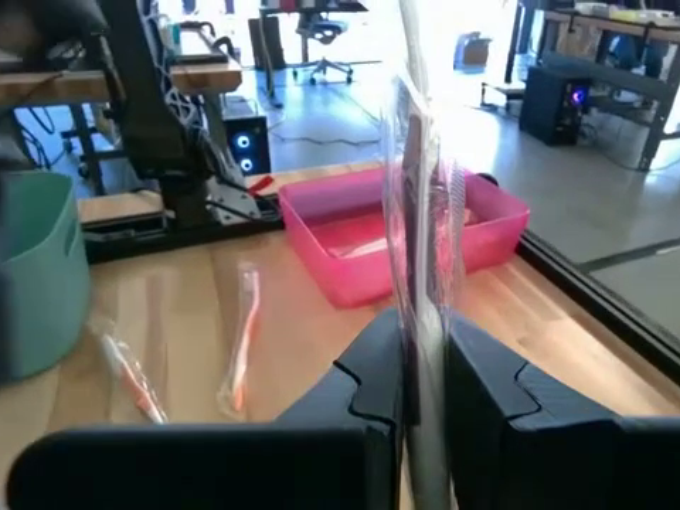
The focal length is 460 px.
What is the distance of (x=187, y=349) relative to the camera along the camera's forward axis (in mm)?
436

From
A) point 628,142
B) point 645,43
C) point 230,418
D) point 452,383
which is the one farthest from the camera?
point 628,142

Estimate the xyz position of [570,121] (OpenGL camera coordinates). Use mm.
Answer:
(1693, 985, -3221)

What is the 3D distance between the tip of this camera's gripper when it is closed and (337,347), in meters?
0.330

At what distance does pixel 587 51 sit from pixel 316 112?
220.0 cm

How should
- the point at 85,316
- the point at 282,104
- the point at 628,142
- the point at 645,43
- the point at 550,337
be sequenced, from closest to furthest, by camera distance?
1. the point at 550,337
2. the point at 85,316
3. the point at 645,43
4. the point at 628,142
5. the point at 282,104

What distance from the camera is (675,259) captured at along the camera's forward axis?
202.9 centimetres

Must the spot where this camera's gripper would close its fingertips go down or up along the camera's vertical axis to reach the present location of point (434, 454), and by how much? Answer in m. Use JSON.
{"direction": "down", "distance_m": 0.019}

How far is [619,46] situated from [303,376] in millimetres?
3841

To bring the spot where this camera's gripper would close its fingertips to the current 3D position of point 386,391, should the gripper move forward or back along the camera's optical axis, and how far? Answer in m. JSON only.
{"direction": "back", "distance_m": 0.042}

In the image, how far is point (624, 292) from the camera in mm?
1840

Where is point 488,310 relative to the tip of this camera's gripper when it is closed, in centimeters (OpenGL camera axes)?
(13.3, -4.1, -35.9)

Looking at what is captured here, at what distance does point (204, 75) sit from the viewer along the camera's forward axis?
1429 millimetres

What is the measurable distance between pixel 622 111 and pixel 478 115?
1214 mm

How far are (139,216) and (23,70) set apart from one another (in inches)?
44.39

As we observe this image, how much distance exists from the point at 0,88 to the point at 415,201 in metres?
1.615

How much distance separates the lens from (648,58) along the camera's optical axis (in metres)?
2.956

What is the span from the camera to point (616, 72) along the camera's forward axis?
294.8 centimetres

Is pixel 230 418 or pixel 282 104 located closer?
pixel 230 418

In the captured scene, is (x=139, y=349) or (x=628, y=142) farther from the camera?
(x=628, y=142)

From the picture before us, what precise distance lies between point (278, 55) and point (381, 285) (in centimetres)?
457.2

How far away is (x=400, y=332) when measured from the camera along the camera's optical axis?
89mm

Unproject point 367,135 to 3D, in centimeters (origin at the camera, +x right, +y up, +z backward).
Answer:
(21.4, 89.8, -344.5)

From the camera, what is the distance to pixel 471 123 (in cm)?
379.3

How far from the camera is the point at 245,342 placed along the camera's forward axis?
429 mm

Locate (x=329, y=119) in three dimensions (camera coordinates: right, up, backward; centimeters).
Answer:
(-7.8, 109.8, -375.2)

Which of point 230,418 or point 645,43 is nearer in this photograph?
point 230,418
